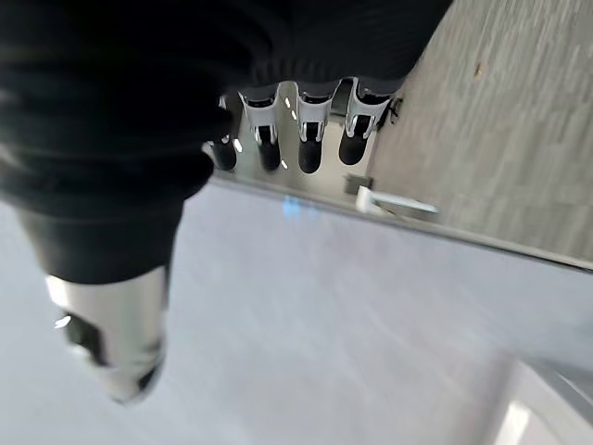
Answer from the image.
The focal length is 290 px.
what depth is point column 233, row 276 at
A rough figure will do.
43 cm
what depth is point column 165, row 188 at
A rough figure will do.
6 cm
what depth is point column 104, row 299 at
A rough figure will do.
7 cm
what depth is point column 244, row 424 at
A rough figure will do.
47 cm
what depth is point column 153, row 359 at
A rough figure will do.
9 cm
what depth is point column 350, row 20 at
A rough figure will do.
6 cm
